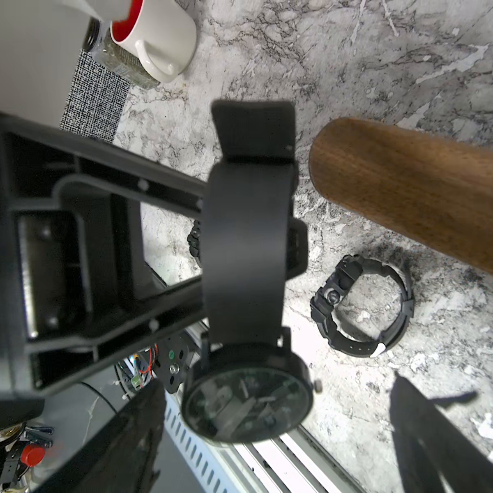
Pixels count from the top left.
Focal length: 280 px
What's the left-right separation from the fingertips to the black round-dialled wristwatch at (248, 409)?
left: 10 mm
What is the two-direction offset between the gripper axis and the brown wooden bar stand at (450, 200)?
right: 82 mm, up: 44 mm
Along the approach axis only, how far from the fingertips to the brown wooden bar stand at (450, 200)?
65 mm
